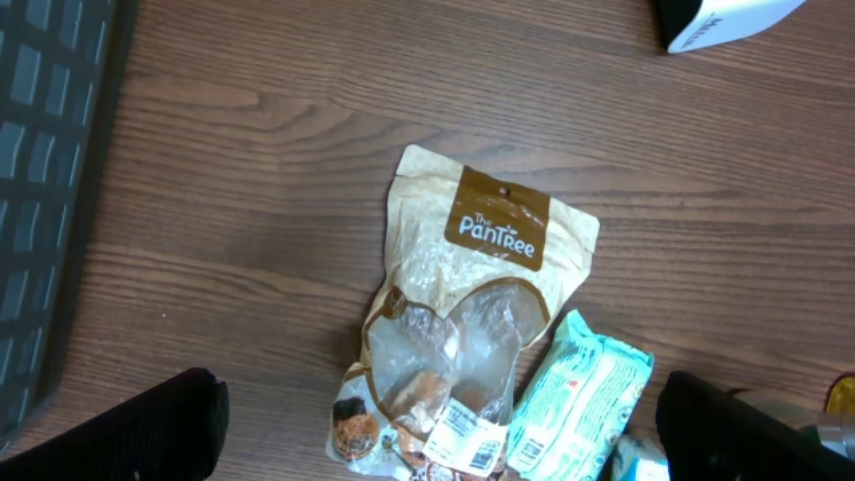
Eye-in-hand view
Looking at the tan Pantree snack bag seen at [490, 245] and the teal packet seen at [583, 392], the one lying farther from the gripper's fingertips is the teal packet.
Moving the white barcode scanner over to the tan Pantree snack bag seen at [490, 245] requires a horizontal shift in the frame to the left.
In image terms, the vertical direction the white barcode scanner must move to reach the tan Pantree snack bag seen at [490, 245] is down.
